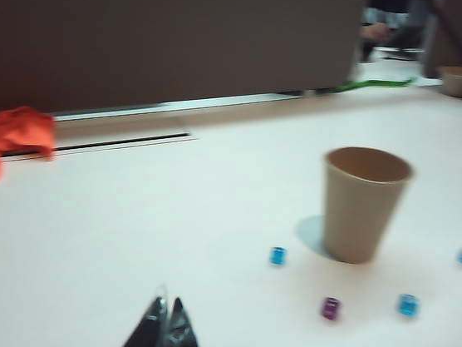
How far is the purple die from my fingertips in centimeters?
24.0 cm.

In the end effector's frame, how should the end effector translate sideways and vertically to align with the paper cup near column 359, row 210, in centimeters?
Right: 14.2 cm, then down: 11.6 cm.

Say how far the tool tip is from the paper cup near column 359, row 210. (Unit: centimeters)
27.2 cm.

